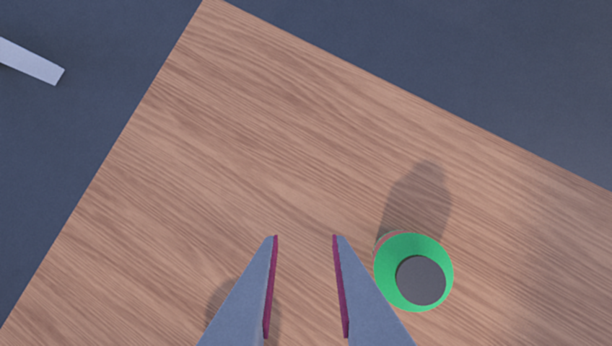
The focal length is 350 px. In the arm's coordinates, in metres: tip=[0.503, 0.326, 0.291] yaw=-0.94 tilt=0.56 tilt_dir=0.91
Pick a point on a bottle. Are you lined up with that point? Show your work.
Bottle: at (412, 270)
Where the gripper would land: (345, 227)
Error right in the picture ~ 0.049 m
Error up in the picture ~ -0.025 m
Picture right, in the arm's axes = (cos(yaw), sin(yaw)) = (cos(-0.94), sin(-0.94)) = (0.590, -0.808)
Picture up, in the arm's axes = (-sin(yaw), cos(yaw)) = (0.808, 0.590)
Move = error right * picture right + error up * picture up = 0.049 * (0.590, -0.808) + (-0.025) * (0.808, 0.590) = (0.009, -0.054) m
New position = tip + move = (0.503, 0.326) + (0.009, -0.054) = (0.512, 0.272) m
Distance to move = sqrt(0.009**2 + (-0.054)**2) = 0.055 m
Lined up (within 0.02 m)? 0.055 >= 0.02, so no
